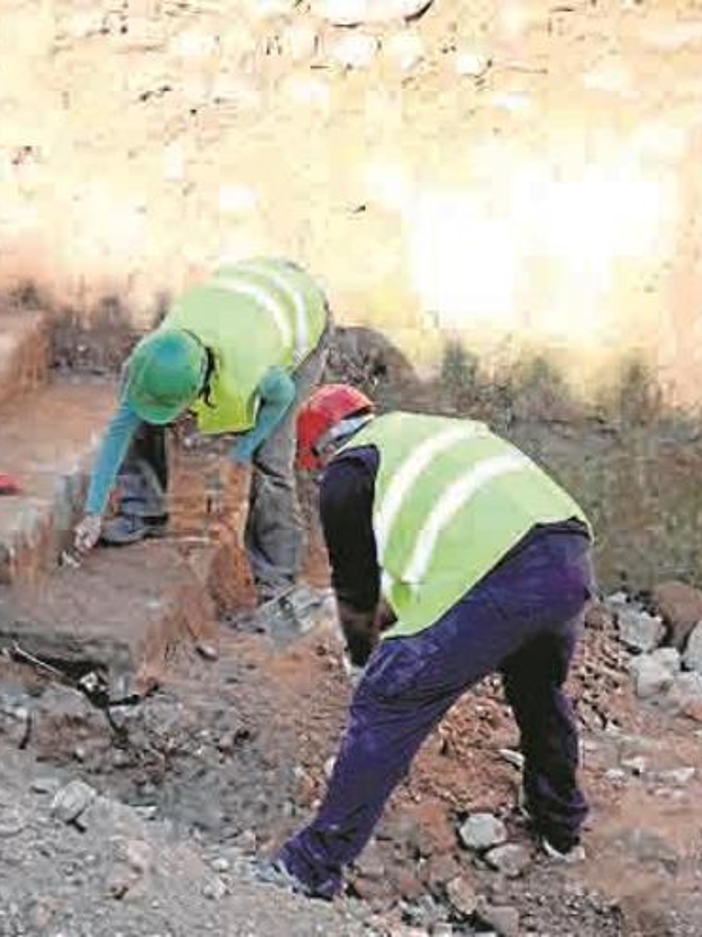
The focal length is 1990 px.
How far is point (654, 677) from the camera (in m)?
5.949
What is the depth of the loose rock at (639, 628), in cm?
618.4
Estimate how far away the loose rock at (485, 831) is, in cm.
500.0
